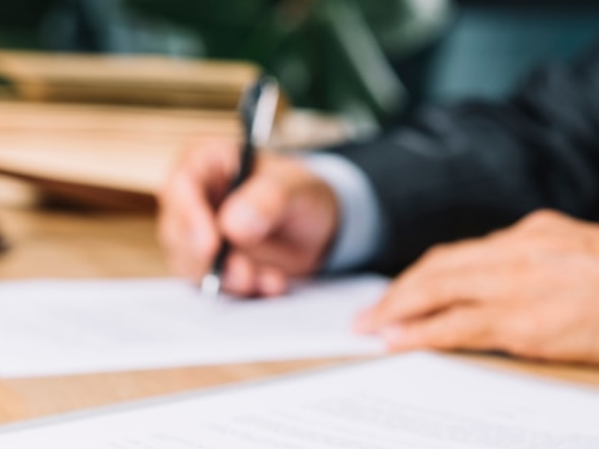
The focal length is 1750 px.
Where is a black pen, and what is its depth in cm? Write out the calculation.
Pixel: (254, 138)
Opposite edges: (209, 296), (268, 76)
Size in pixels = √((268 - 209)² + (296 - 76)²) = 228 px
Actual size ≈ 15.2 cm
Depth = focal length · actual size / size in pixels = 1750 · 15.2 / 228 = 116.7 cm
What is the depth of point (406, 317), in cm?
96.5
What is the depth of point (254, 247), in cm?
114.4
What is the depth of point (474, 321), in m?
0.936
